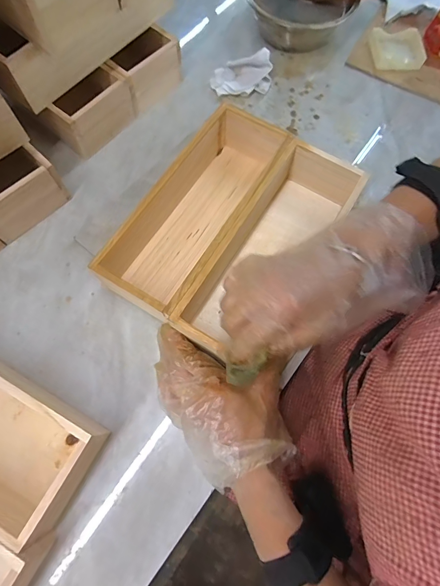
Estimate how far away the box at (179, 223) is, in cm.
40.4
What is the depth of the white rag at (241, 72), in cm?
50.7
